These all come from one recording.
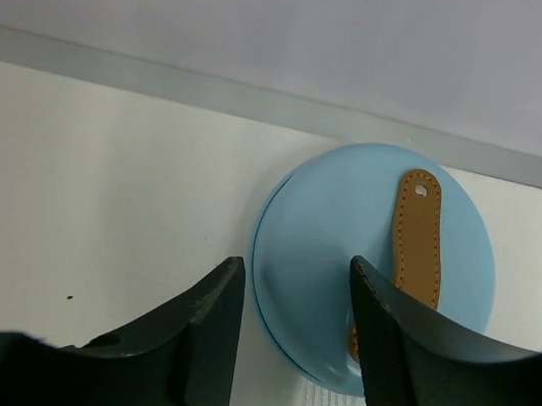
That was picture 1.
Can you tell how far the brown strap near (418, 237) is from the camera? 0.163 metres
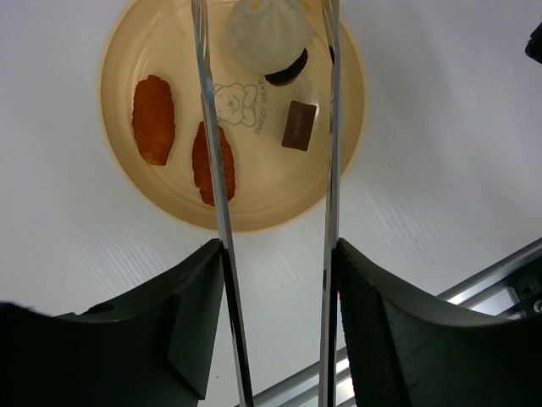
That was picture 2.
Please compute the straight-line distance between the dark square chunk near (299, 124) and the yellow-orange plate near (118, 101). 0.138 metres
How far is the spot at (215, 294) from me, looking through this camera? 0.128 metres
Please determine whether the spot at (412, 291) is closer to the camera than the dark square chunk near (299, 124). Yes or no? yes
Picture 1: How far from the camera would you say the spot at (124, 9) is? 0.162 metres
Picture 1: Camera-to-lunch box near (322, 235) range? 0.161 metres
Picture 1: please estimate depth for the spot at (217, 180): 0.170 metres
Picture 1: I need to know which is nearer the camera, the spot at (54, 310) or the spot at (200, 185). the spot at (54, 310)
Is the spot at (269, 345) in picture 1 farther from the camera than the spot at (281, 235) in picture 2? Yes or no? no
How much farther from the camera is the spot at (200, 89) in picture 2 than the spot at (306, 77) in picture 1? 0.069 metres
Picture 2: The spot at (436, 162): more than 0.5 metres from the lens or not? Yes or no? no
